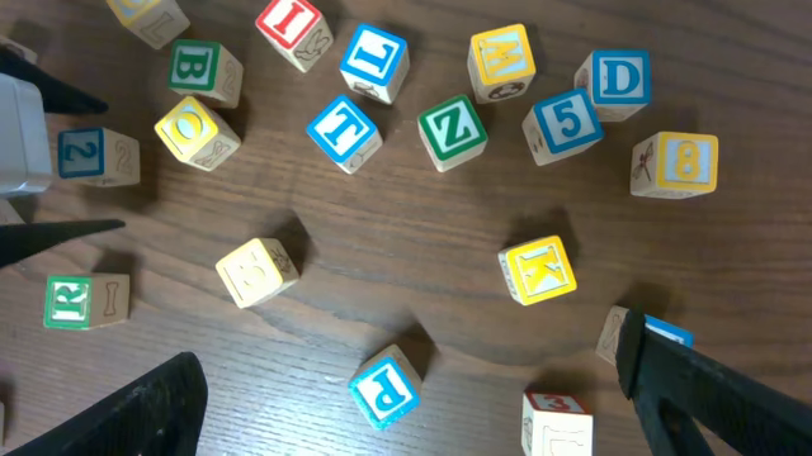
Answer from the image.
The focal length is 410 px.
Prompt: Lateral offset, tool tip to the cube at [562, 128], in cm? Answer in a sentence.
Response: The sideways correction needed to align the end effector with the cube at [562, 128] is 8.5 cm to the right.

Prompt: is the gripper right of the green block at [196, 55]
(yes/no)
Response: Yes.

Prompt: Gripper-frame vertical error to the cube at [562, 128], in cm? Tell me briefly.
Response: Move 2.7 cm up.

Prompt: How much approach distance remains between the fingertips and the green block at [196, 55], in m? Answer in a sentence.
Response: The axial distance from the jaws to the green block at [196, 55] is 0.187 m.

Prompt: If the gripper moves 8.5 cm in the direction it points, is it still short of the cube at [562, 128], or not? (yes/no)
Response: Yes.

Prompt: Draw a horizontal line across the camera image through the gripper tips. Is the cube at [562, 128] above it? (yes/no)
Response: Yes.

